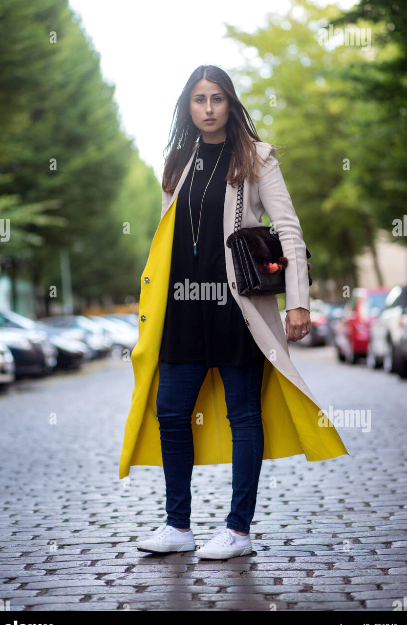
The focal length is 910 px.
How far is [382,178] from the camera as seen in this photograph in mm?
20976

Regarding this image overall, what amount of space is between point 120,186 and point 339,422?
93.0ft

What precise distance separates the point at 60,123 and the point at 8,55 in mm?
11791

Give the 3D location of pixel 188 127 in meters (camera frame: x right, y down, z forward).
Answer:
(-0.07, -0.83, 4.06)

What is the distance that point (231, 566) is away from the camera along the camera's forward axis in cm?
369

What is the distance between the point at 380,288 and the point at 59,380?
6.99m

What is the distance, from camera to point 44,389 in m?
16.3

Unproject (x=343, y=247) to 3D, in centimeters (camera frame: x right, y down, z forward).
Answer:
(527, -246, 3431)

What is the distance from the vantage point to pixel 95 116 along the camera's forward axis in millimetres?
31412

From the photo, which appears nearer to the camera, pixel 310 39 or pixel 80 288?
pixel 310 39

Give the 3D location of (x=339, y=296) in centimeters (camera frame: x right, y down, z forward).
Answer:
(822, -99, 5484)

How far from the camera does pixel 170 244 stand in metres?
3.88

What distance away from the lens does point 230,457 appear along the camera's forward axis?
13.1 ft

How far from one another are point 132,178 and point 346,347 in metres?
44.5

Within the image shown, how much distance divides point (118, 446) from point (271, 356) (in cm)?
455

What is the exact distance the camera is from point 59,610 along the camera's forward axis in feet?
10.2

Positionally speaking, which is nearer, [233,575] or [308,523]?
[233,575]

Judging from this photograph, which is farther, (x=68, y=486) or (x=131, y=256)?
(x=131, y=256)

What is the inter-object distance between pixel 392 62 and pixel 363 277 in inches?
1694

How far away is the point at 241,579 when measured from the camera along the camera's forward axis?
11.4 feet

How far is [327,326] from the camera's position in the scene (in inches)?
1133
